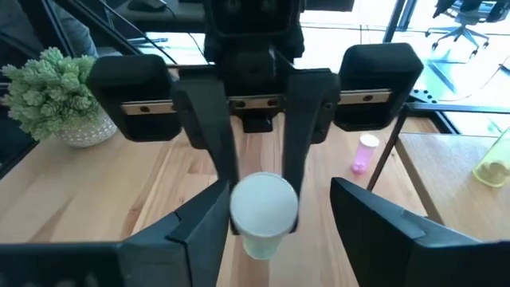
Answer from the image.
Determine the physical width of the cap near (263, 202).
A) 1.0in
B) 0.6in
A
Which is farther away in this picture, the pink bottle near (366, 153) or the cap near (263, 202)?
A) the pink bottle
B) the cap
A
